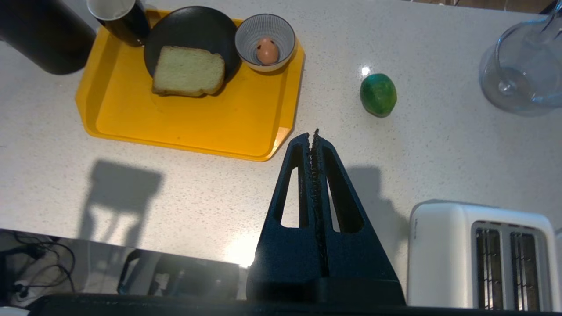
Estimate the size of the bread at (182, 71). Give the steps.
True size ≈ 13.9 cm
Edge pixels: (155, 69), (224, 75)
Apparent size = √((224 − 155)² + (75 − 69)²) = 69 px
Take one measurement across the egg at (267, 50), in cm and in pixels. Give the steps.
True size ≈ 5.3 cm
Edge pixels: (267, 37), (267, 64)
Apparent size = 64 − 37 = 27 px
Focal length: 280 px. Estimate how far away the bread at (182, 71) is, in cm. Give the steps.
Depth = focal length × true size / apparent size = 280 × 13.9 / 69 = 56.4 cm
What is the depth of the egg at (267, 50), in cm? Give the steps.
Depth = focal length × true size / apparent size = 280 × 5.3 / 27 = 55.0 cm
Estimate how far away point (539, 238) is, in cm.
35.2
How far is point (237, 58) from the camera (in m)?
0.575
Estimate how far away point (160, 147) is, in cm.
55.6
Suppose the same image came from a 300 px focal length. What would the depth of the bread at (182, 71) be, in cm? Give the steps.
Depth = focal length × true size / apparent size = 300 × 13.9 / 69 = 60.4 cm
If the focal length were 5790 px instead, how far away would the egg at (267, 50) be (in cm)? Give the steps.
Depth = focal length × true size / apparent size = 5790 × 5.3 / 27 = 1136.6 cm
